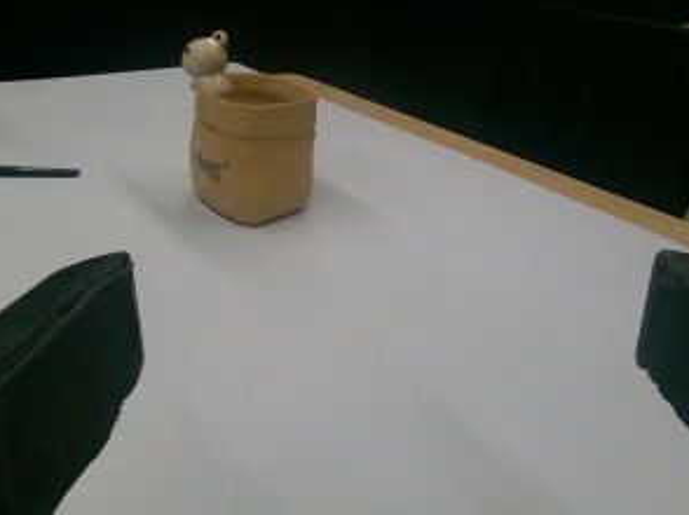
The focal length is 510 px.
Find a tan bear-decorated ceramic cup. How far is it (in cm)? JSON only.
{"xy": [254, 122], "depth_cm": 28.6}
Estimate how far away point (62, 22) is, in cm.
86.1
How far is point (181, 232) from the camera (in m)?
0.308
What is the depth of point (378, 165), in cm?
43.4
